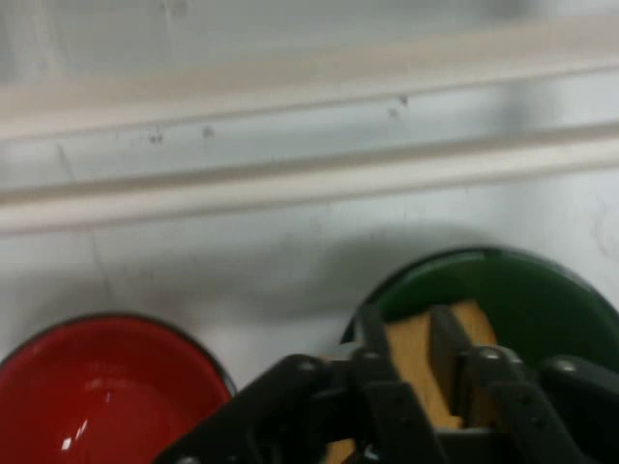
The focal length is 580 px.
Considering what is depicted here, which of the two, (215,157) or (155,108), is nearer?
(155,108)

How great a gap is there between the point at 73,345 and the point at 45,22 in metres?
0.208

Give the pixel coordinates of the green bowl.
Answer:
[541, 299]

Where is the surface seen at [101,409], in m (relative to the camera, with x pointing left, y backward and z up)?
(0.123, -0.347, -0.105)

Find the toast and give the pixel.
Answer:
(412,354)

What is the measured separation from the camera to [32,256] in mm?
368

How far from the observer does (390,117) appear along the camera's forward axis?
36.7 cm

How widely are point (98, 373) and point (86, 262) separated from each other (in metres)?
0.070

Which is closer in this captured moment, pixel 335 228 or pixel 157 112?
pixel 157 112

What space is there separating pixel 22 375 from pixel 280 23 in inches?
9.92

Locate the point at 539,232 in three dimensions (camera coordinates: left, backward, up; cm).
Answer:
(-14.0, -36.1, -0.1)

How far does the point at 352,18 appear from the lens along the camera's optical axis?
367mm

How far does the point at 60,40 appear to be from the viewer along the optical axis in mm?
377

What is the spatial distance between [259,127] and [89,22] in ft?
0.418

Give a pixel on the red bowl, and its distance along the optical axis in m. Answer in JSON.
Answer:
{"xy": [107, 386], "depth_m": 0.346}

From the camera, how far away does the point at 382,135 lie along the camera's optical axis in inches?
14.41

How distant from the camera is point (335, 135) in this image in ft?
1.203

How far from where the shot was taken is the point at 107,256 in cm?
36.7

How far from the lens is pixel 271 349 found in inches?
14.15
